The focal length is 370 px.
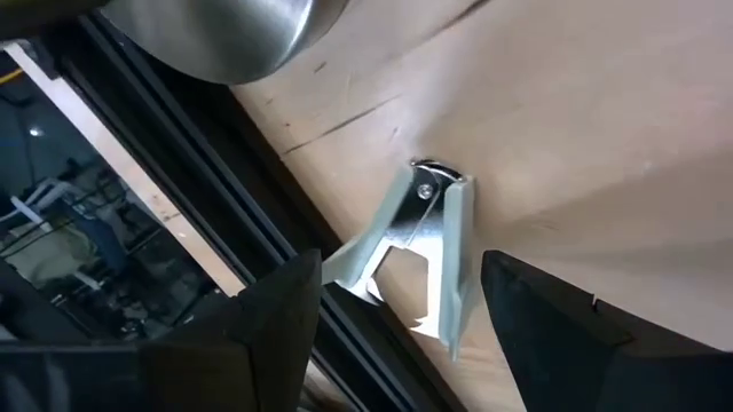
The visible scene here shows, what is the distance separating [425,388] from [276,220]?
0.381 ft

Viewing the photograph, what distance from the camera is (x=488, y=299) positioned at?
101mm

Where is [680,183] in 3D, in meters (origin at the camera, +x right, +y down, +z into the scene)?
(0.066, -0.005, 0.077)

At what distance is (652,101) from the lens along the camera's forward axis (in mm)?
72

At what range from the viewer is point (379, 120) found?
111mm

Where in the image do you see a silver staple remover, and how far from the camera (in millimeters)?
[416, 247], 113 millimeters

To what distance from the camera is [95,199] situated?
2.321 metres

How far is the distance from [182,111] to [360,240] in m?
0.081

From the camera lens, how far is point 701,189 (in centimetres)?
7.6

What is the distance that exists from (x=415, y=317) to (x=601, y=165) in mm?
104

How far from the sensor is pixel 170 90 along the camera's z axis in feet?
0.436

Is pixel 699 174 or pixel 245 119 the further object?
pixel 245 119

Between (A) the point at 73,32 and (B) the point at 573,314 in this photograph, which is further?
(A) the point at 73,32

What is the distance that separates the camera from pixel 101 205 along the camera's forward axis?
2336mm

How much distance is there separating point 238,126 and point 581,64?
0.118m

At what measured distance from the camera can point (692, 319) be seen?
0.311ft

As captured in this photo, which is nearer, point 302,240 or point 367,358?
point 302,240

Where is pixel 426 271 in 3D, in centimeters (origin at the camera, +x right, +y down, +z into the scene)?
(2.1, 2.3, 13.6)
